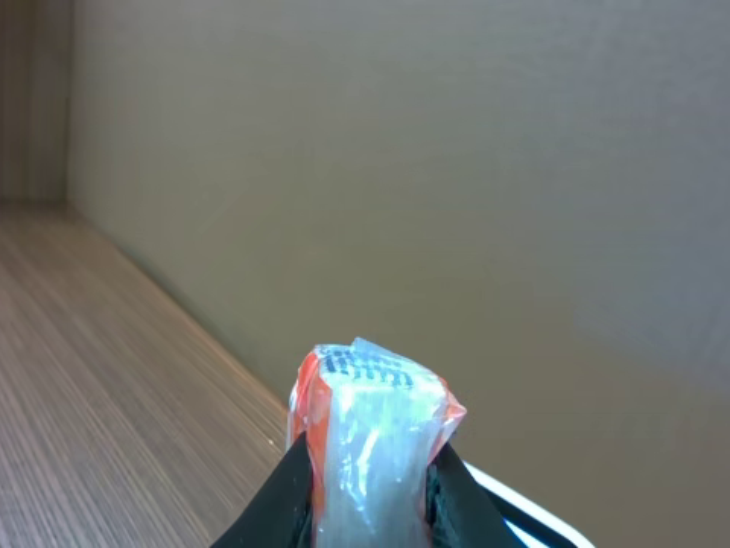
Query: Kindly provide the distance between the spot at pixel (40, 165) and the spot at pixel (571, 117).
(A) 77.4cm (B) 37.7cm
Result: (A) 77.4cm
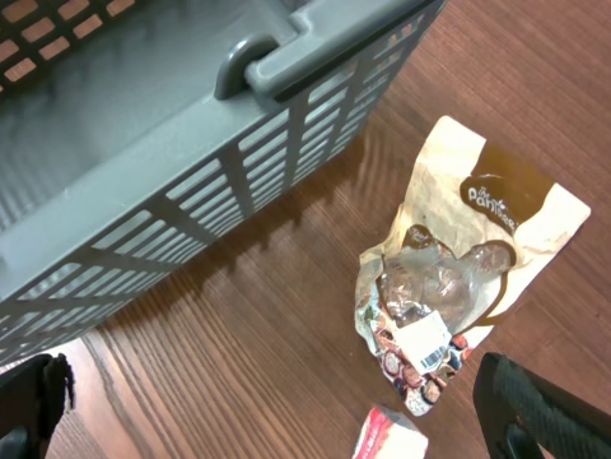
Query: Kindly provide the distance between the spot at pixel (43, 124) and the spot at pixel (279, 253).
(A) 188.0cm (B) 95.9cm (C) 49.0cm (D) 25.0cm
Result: (D) 25.0cm
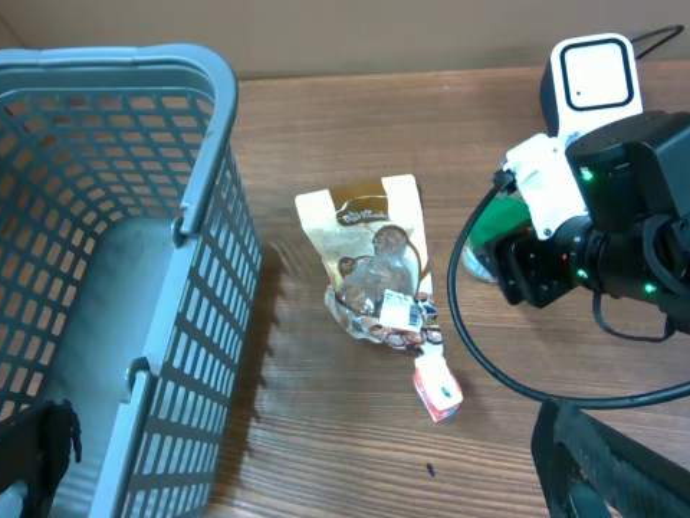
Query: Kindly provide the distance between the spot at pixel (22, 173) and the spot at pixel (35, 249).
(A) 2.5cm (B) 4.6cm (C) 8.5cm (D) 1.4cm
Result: (C) 8.5cm
